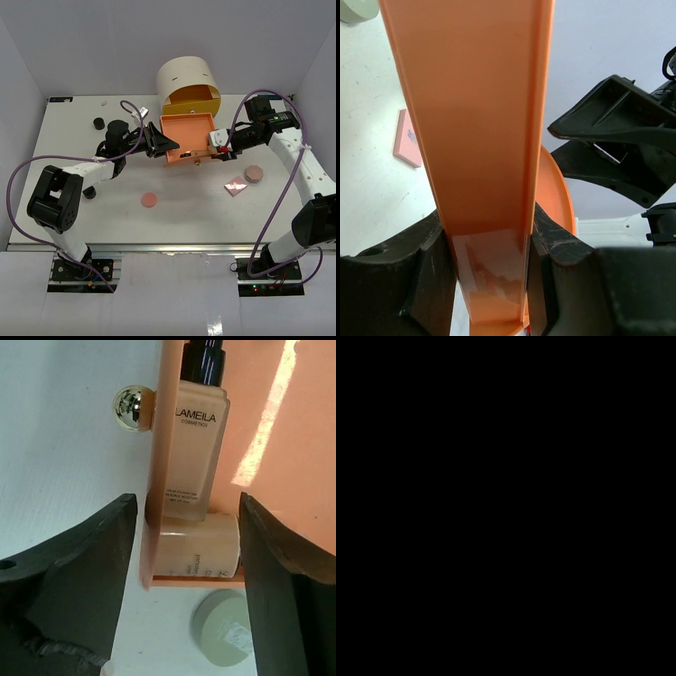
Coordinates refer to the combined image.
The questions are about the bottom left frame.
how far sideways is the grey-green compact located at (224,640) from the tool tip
Estimate: 3.1 centimetres to the right.
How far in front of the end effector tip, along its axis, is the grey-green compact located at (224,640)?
1.1 centimetres in the pointing direction.
